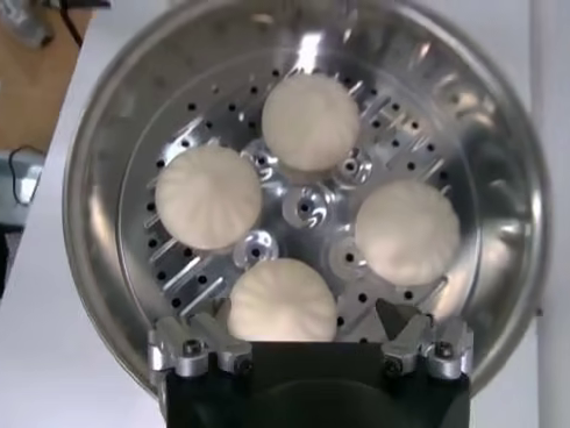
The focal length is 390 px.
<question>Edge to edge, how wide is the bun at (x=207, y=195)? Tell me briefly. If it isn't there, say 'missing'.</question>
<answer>7.6 centimeters wide.</answer>
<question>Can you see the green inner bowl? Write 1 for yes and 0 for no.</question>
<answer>0</answer>
